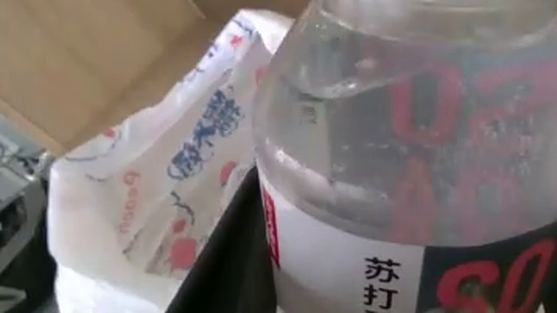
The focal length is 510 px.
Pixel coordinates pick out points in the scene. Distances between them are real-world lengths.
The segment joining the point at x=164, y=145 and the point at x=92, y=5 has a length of 39cm.
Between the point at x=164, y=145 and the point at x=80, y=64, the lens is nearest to the point at x=164, y=145.
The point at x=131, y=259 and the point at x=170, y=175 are 9cm apart.
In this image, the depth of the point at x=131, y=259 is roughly 52cm.
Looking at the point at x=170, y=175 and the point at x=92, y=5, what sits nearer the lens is the point at x=170, y=175.
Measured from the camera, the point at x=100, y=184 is 54cm away.
